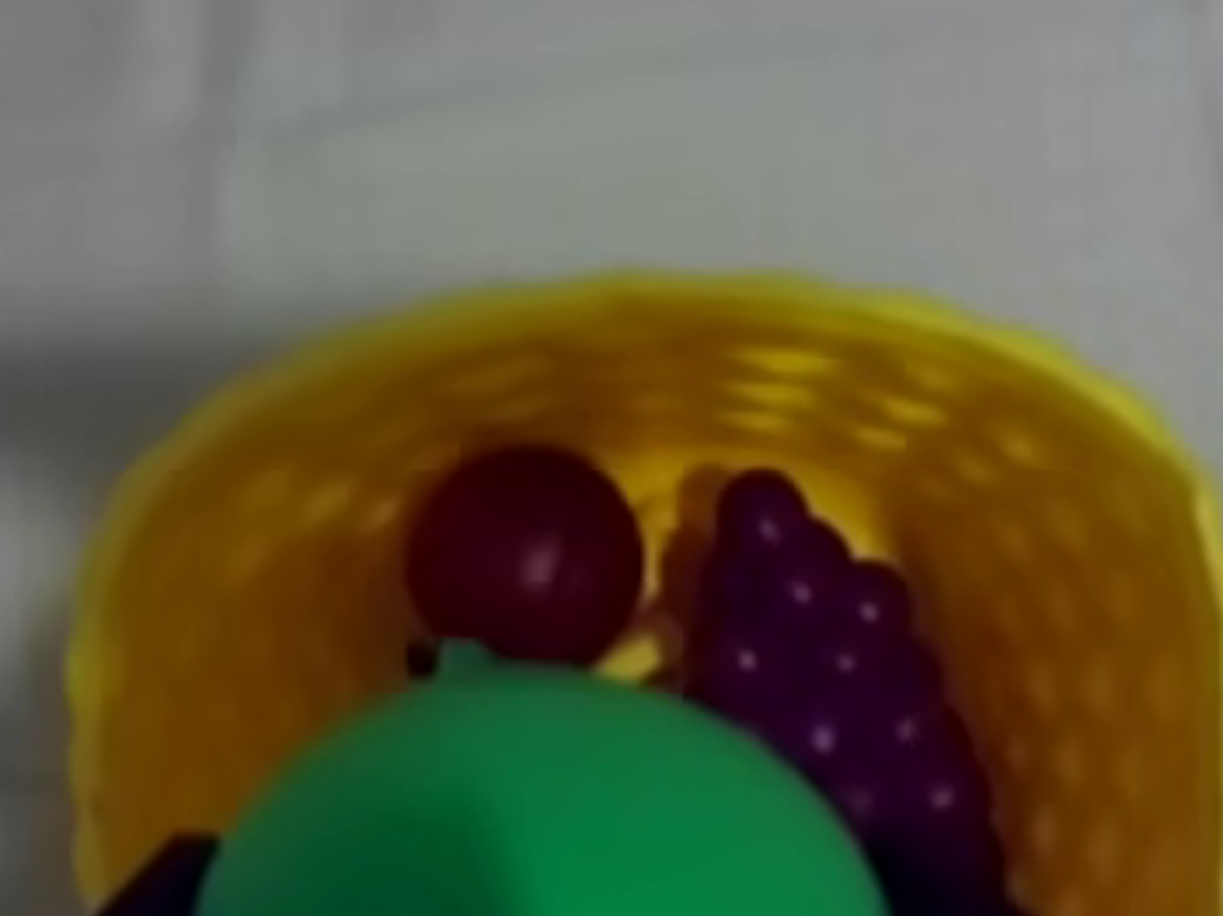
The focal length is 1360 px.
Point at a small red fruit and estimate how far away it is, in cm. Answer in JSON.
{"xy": [524, 552], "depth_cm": 28.3}
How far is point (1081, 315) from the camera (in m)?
0.301
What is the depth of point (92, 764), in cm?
22.7
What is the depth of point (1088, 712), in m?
0.237
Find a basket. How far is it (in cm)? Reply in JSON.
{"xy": [1092, 538], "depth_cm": 22.7}
